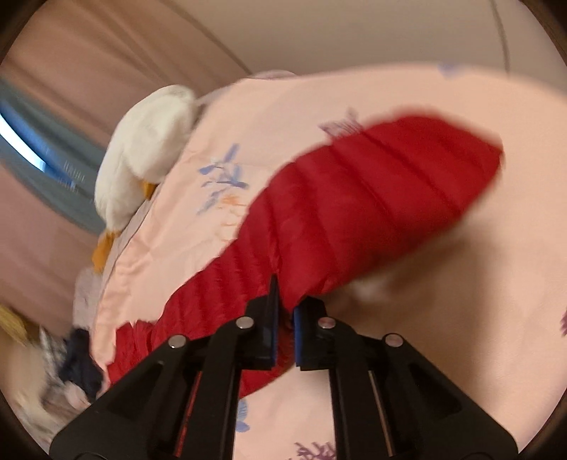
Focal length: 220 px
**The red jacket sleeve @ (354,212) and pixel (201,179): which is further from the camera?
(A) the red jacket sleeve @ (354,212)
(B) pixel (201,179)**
B

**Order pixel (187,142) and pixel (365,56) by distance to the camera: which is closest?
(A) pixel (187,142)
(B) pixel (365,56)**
A

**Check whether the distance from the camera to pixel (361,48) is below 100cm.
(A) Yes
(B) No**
A

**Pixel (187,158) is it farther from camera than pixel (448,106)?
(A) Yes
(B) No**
A

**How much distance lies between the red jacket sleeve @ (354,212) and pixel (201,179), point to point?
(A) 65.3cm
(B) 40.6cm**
B

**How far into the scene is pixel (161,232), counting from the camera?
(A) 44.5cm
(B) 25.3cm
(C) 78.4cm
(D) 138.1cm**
A

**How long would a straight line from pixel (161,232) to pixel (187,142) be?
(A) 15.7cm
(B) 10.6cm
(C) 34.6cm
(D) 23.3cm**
D

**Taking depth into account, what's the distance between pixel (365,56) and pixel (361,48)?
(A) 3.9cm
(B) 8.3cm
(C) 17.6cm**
A

